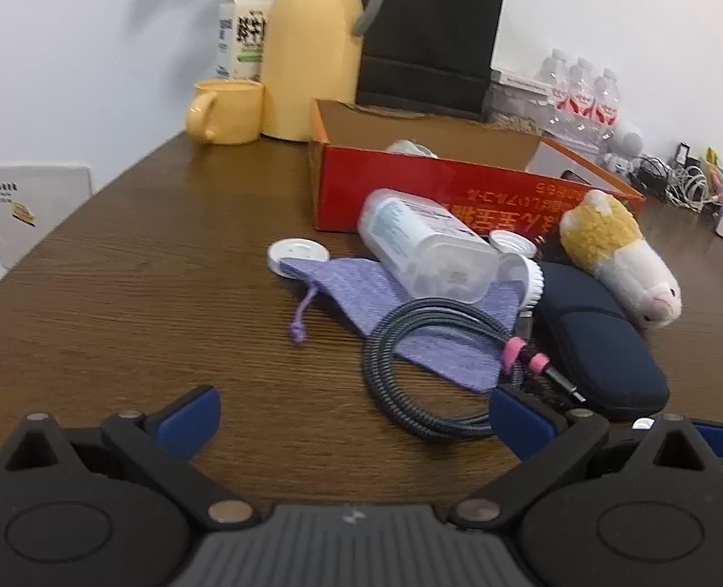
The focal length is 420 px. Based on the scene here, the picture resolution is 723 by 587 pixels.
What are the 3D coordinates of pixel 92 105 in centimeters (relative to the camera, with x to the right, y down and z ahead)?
(-59.1, -41.0, 72.5)

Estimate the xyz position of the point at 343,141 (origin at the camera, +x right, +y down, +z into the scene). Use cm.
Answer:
(-2.2, -19.0, 50.5)

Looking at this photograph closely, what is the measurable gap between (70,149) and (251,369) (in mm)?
925

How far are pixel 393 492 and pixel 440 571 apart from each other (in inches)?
4.74

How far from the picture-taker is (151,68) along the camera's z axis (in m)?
0.69

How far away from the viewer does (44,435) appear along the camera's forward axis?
0.232 ft

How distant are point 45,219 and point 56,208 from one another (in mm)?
59

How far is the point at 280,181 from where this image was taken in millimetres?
415

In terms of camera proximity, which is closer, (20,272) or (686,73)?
(20,272)

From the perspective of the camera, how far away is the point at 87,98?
0.71 meters

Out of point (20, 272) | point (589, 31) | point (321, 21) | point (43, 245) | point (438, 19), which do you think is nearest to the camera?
point (20, 272)

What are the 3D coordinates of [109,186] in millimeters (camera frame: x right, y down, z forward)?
(-255, -107, 364)

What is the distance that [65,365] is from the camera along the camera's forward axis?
17.8 centimetres

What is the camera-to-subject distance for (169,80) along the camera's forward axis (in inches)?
28.08

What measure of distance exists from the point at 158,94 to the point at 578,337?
0.86 metres

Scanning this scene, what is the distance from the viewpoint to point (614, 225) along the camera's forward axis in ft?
0.86

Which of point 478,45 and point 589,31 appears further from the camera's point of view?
point 589,31

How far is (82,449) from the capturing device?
7.8cm

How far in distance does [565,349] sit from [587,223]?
10.9cm

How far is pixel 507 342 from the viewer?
0.22 meters

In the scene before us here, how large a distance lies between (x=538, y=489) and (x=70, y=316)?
25.0 centimetres

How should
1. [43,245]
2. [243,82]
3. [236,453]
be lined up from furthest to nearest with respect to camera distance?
[243,82]
[43,245]
[236,453]

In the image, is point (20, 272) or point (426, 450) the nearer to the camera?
point (426, 450)
